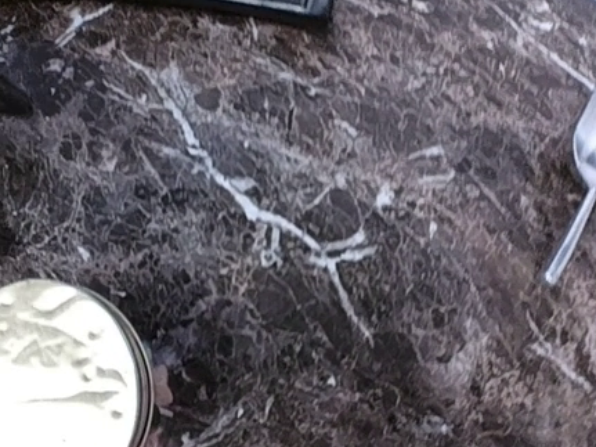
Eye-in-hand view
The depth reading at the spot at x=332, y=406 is 8.2 in.
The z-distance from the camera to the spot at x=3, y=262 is 8.6 in.
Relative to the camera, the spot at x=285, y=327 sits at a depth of 8.6 in.
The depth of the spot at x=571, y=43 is 12.7 in.
